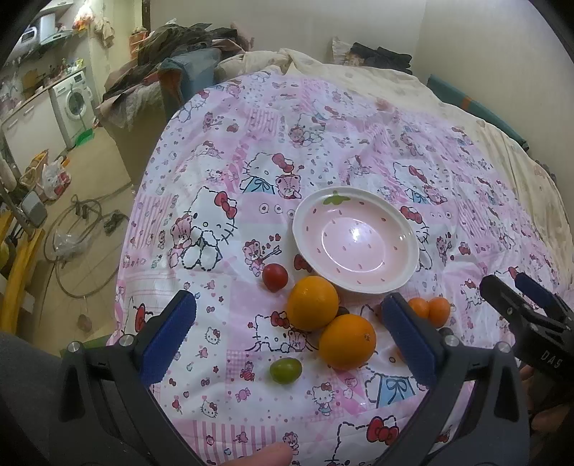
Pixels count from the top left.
Is point (x=241, y=331) farther from the camera than point (x=182, y=255), or is it the other way around? Answer: point (x=182, y=255)
Point (x=236, y=47) is how far from the camera? Round it. Answer: around 68 cm
Straight-line distance, point (x=217, y=91) to point (x=241, y=331)? Round it. Answer: around 54 cm
What depth would a depth sensor at the camera report for point (x=255, y=403)? Round it. Answer: around 17 cm
Does point (x=217, y=91) appear deeper in the image than point (x=158, y=345)? Answer: yes
What's the camera's distance to point (x=165, y=340)? Round it. Answer: around 7 cm
how far point (x=158, y=345) from point (x=182, y=255)
Round it. Answer: around 22 cm
